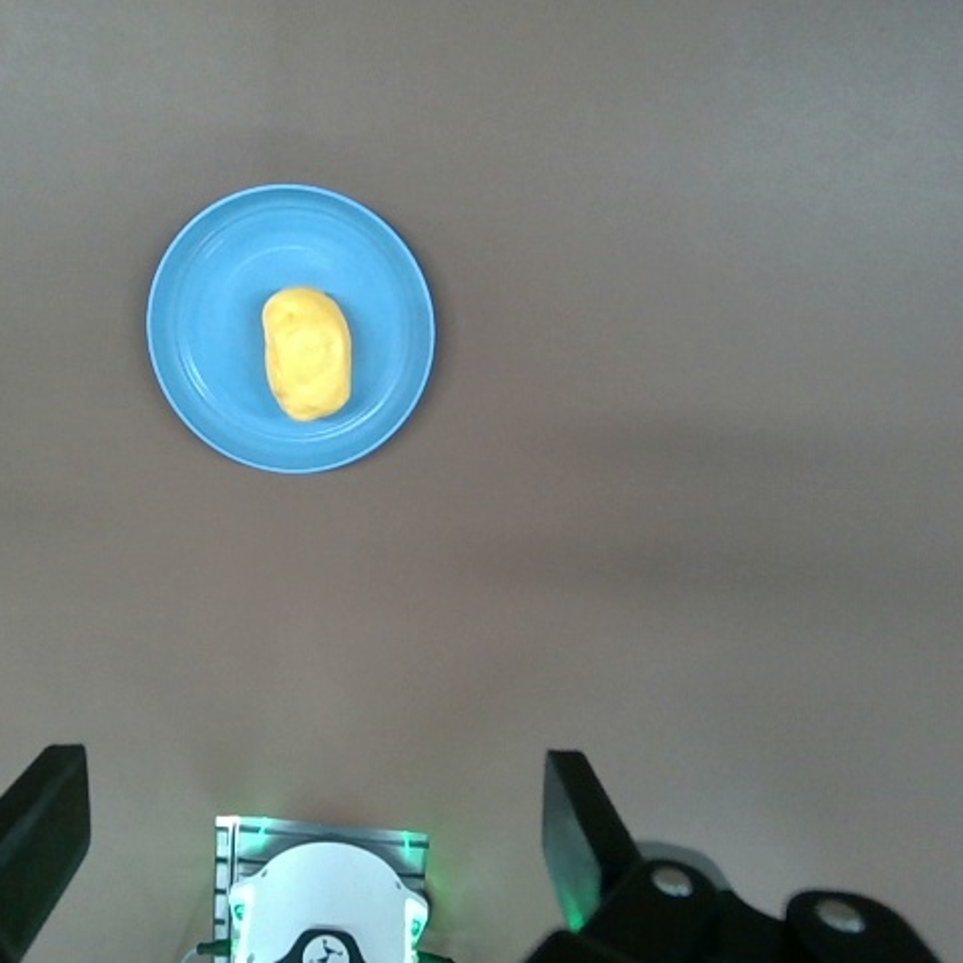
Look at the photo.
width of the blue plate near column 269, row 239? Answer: About 19.9 cm.
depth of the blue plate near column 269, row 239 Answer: About 53.2 cm.
